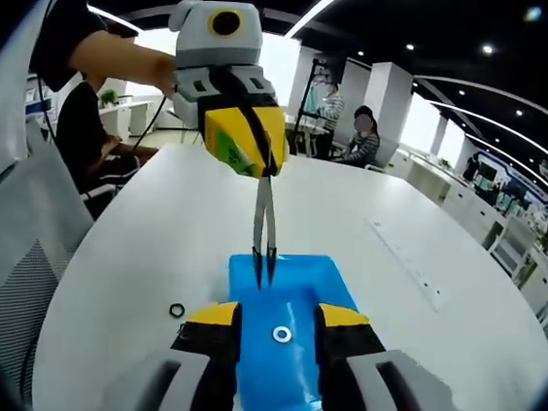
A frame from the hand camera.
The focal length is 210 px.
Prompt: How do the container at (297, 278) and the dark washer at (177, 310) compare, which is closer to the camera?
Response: the dark washer

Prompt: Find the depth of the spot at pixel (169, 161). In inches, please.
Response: about 21.5 in

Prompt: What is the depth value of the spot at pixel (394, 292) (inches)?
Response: about 10.4 in

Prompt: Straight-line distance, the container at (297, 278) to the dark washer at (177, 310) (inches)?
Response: about 5.9 in

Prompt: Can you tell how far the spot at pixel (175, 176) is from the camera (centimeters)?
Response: about 46.6 cm

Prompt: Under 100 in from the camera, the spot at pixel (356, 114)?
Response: yes

